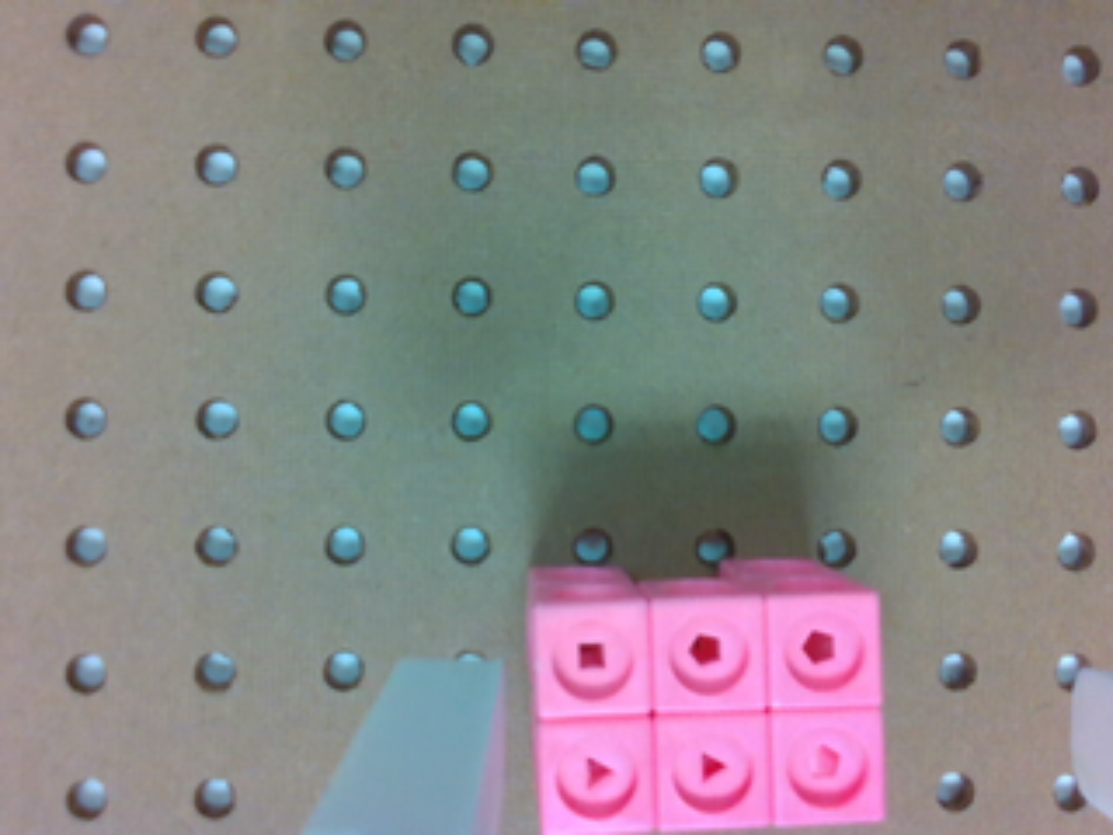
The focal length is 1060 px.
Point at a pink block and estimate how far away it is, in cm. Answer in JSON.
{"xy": [714, 756], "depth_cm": 18.2}
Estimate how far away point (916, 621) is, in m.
0.22
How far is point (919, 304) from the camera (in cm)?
22.3
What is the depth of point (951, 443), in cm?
22.4
